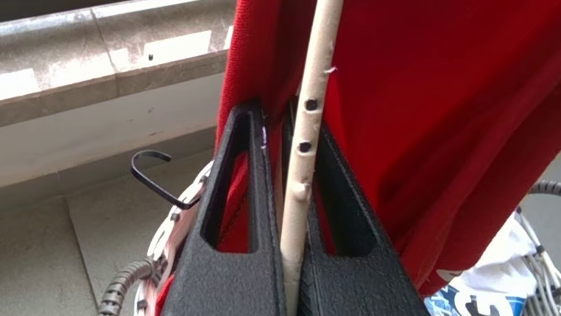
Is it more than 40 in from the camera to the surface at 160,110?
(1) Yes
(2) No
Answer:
2
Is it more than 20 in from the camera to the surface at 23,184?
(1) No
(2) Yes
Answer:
2
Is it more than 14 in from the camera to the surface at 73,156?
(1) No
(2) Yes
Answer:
2
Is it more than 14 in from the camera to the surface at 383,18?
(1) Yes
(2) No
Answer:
2
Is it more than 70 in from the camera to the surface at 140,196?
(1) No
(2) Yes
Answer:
1
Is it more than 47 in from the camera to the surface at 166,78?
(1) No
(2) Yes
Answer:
1
